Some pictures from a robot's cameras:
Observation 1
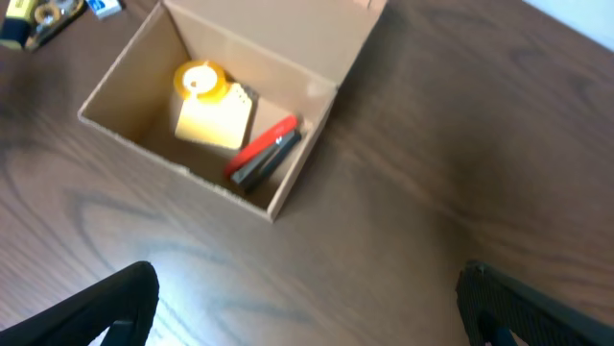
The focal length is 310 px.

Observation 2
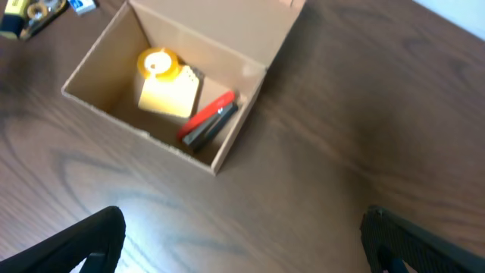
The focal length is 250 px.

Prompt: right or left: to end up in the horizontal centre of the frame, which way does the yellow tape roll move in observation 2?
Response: right

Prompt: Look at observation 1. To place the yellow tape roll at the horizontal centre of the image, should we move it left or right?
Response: right

